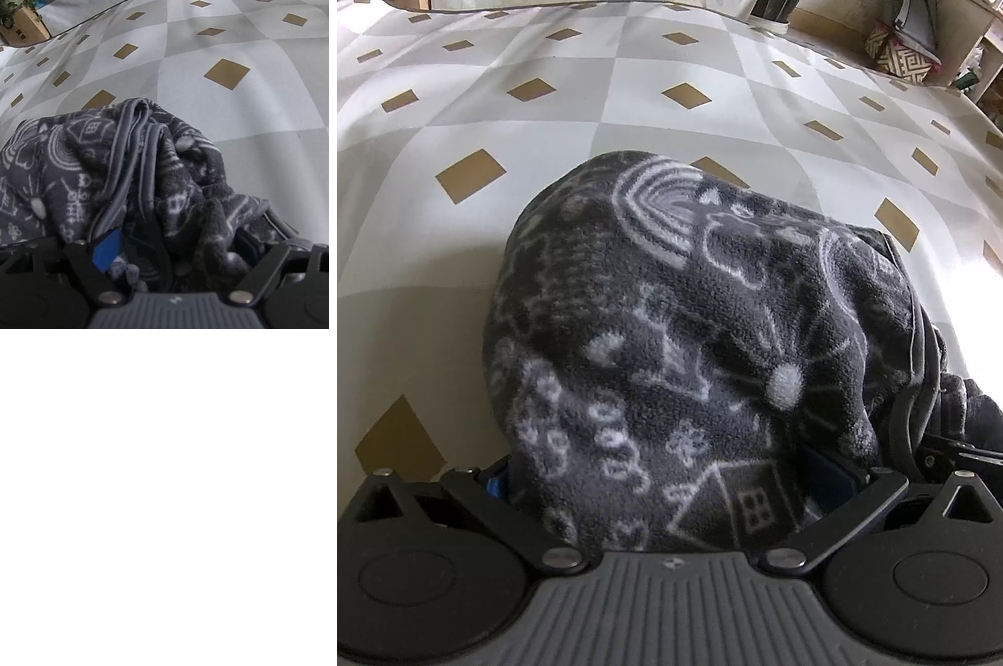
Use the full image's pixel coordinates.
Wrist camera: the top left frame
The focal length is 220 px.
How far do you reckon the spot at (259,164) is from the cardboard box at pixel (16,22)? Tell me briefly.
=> distance from the spot at (259,164) to the cardboard box at pixel (16,22) is roughly 173.8 cm
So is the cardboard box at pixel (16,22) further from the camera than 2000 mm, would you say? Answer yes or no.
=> no
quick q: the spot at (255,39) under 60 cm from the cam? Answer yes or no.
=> yes
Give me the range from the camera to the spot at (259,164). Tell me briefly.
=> The z-distance from the camera to the spot at (259,164) is 17.7 cm.
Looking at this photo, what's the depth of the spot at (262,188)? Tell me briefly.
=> Seen from the camera, the spot at (262,188) lies at a depth of 16.6 cm.
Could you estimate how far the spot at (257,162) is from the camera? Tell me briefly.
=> The range from the camera to the spot at (257,162) is 17.8 cm.
